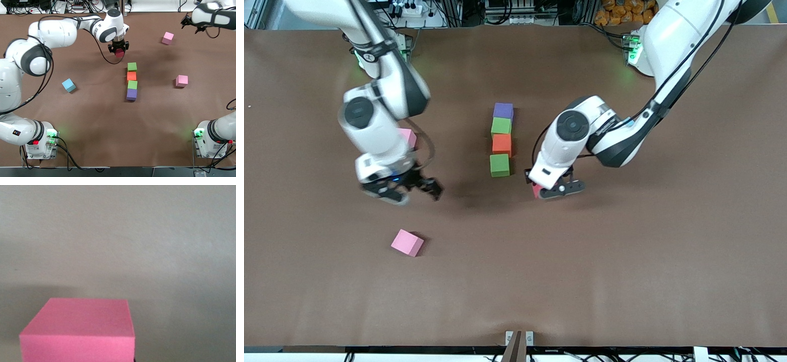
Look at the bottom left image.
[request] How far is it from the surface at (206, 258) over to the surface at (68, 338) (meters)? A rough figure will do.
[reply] 0.21
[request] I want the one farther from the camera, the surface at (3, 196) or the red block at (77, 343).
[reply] surface at (3, 196)
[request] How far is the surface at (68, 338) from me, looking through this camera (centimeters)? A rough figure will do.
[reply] 10
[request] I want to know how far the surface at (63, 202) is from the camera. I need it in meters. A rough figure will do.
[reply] 0.23
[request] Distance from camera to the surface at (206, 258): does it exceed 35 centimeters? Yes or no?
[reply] no
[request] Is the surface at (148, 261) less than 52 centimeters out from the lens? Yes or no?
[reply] yes
